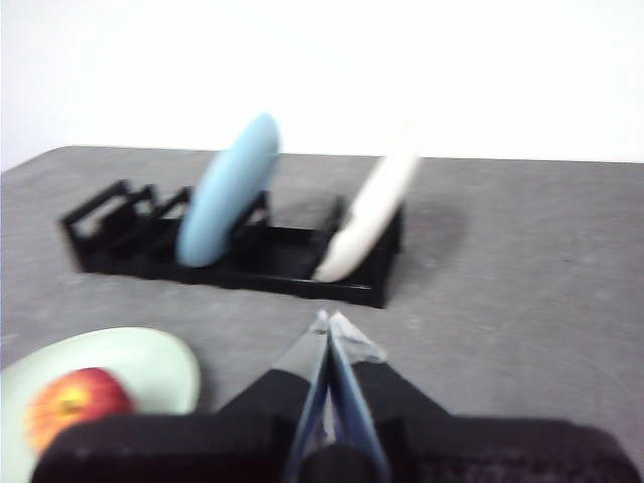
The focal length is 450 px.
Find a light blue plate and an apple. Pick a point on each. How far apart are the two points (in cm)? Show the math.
Light blue plate: pixel (237, 175), depth ≈ 43.6 cm
Apple: pixel (86, 394), depth ≈ 33.0 cm
Difference across the image ≈ 19.6 cm
Depth difference = 43.6 − 33.0 = 10.6 cm
Total distance = √(difference across the image² + depth difference²) = √(19.6² + 10.6²) = 22.3 cm
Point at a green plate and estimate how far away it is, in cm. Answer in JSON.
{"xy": [153, 364], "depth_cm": 42.9}
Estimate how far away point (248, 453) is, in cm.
5.3
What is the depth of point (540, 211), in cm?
60.8
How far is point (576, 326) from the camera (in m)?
0.431
